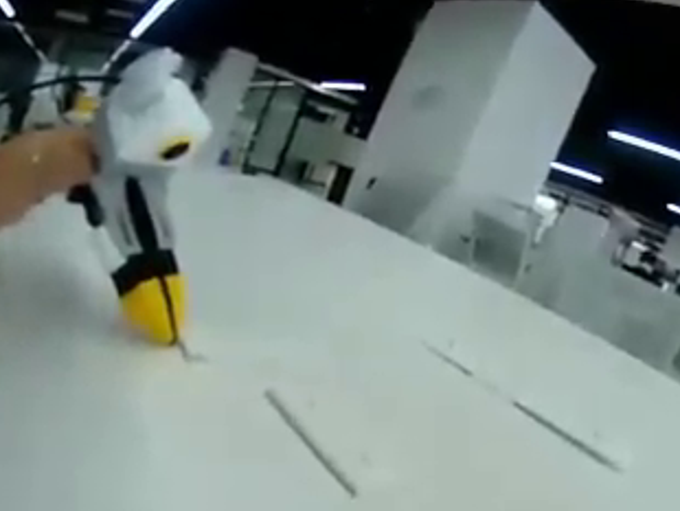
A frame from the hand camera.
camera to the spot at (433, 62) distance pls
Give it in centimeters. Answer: about 330 cm
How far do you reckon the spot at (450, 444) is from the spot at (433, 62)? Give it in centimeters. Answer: about 346 cm
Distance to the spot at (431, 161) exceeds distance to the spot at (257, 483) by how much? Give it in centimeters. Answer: about 287 cm
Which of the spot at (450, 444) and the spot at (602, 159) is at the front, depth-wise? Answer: the spot at (450, 444)
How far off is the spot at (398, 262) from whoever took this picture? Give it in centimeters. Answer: about 96 cm
